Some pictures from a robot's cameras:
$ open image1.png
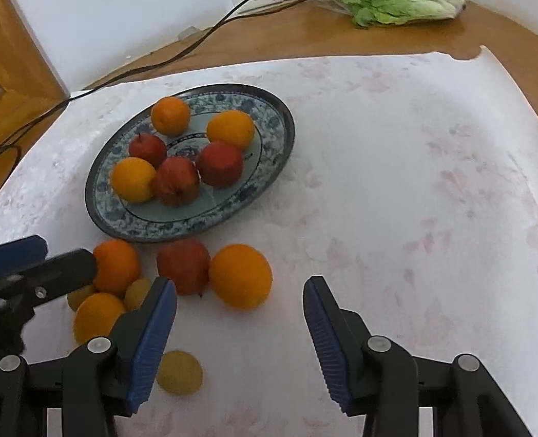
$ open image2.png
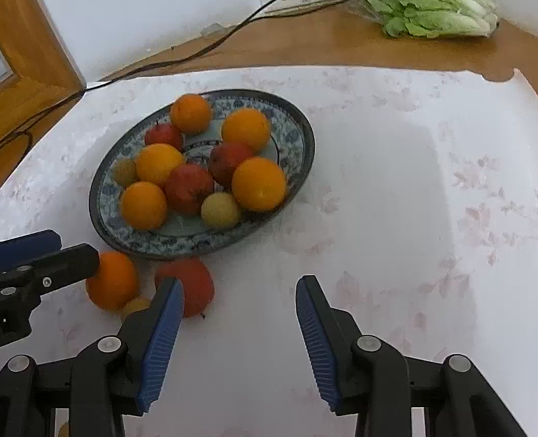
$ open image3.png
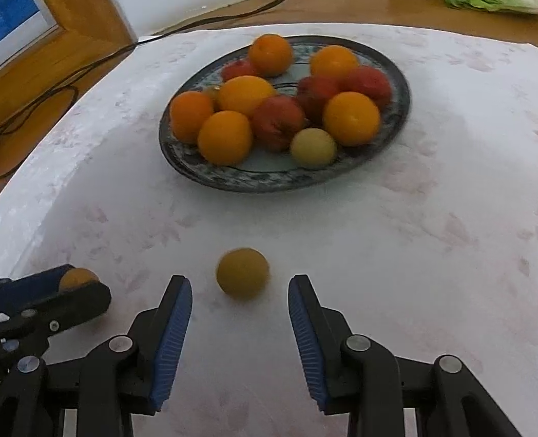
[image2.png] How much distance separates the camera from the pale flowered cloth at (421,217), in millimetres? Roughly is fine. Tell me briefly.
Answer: About 179 mm from the camera.
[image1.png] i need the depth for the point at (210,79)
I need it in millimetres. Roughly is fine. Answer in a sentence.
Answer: It's about 340 mm away.
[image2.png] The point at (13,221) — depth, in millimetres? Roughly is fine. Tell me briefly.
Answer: Around 249 mm.
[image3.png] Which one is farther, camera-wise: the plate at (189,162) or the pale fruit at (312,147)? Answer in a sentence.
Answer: The plate is farther.
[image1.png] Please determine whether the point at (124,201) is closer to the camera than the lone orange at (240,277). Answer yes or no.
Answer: no
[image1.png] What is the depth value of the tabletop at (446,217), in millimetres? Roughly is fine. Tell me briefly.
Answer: 172 mm or so.
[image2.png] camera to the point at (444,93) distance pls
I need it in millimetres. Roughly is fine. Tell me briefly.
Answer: Maybe 247 mm.
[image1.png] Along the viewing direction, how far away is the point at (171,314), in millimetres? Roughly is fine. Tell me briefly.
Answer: Roughly 106 mm.
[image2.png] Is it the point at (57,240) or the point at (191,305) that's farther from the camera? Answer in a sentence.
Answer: The point at (57,240) is the more distant one.
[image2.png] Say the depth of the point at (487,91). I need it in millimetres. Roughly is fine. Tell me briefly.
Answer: Roughly 240 mm.
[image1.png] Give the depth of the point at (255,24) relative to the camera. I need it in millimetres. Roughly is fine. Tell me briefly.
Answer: 427 mm, roughly.
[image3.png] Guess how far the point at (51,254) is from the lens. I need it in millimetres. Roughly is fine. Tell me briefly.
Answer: 190 mm, roughly.
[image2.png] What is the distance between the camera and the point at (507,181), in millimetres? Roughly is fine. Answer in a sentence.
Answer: The camera is 175 mm from the point at (507,181).
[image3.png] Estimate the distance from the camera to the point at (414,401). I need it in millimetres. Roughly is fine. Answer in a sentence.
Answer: Its depth is about 68 mm.
